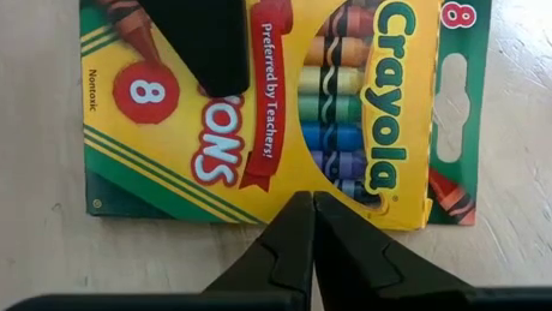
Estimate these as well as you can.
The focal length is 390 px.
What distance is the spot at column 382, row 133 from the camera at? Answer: The depth is 11.0 centimetres.
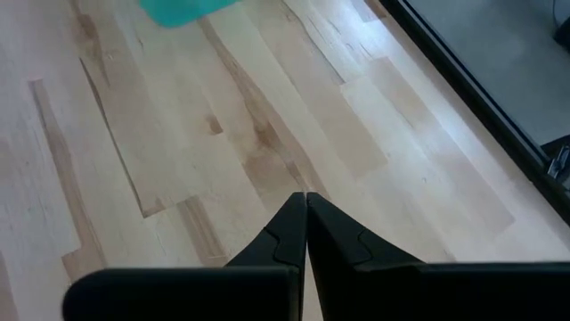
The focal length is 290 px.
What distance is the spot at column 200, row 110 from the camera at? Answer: The depth is 26.9 centimetres.
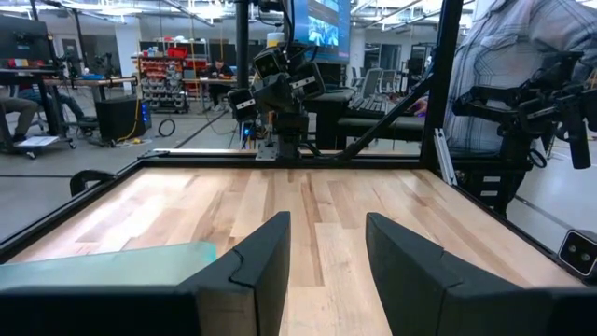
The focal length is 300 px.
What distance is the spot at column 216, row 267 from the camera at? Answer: The depth is 6.6 centimetres.
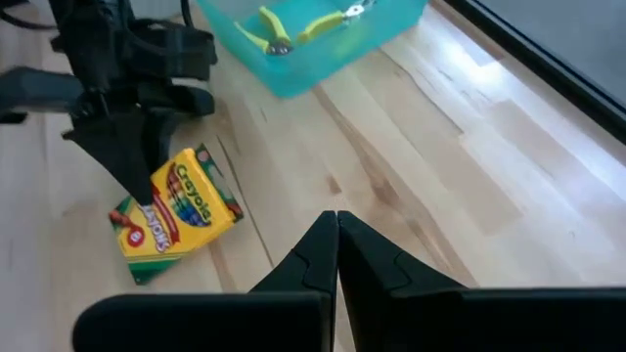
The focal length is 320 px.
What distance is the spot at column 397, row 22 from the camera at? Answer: The depth is 39.2 centimetres.
